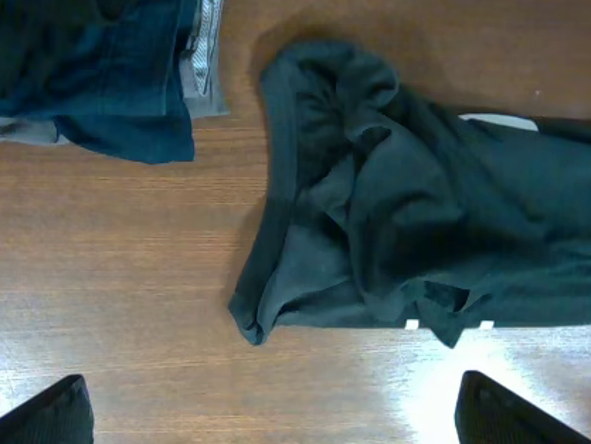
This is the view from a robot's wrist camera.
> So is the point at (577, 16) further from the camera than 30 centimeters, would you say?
yes
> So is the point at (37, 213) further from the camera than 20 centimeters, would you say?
yes
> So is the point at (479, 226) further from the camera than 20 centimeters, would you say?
yes
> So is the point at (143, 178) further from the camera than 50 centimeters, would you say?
no
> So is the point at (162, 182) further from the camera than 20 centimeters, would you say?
yes
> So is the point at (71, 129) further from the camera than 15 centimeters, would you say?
yes
